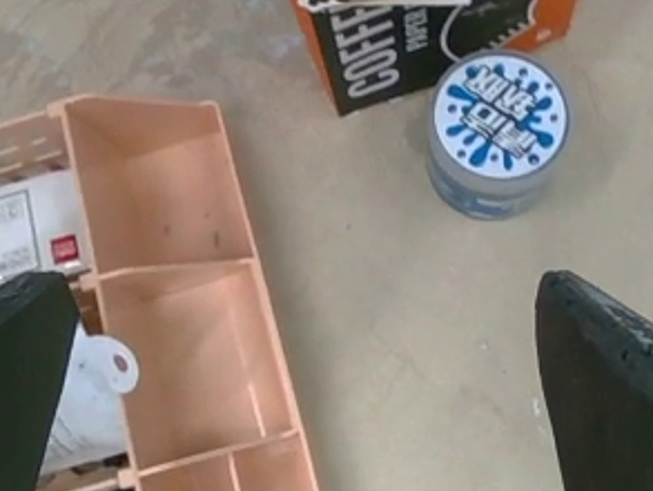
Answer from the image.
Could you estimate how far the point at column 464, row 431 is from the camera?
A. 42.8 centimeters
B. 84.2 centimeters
A
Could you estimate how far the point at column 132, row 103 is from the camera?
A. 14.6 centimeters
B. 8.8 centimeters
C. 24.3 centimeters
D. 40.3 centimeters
D
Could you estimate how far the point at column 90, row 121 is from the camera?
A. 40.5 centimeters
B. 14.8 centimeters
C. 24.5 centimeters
A
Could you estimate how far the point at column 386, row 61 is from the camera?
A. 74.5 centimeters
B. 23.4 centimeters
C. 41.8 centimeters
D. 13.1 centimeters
C
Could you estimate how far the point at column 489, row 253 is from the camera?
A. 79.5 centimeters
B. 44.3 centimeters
B
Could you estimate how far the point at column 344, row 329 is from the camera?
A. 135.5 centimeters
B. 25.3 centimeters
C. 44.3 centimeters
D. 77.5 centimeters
C
